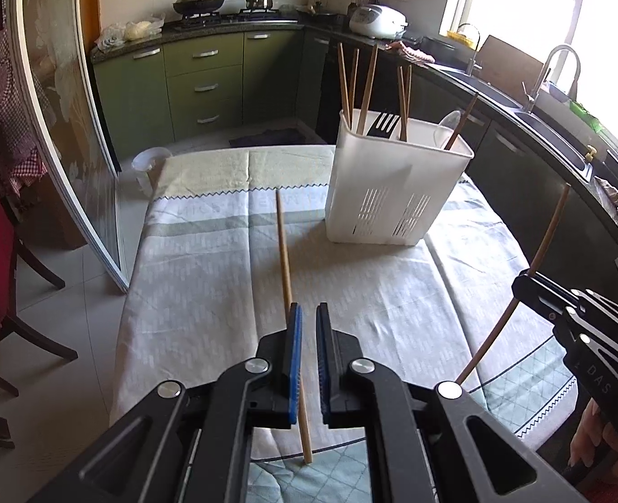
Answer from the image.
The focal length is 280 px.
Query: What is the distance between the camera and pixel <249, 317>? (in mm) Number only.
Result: 285
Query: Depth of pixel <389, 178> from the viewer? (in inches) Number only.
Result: 10.7
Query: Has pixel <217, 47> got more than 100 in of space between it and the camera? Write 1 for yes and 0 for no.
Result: 0
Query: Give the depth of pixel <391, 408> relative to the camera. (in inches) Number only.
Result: 2.4
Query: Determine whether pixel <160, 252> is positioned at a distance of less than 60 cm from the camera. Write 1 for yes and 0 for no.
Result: 1
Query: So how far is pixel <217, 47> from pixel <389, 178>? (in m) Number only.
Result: 1.533
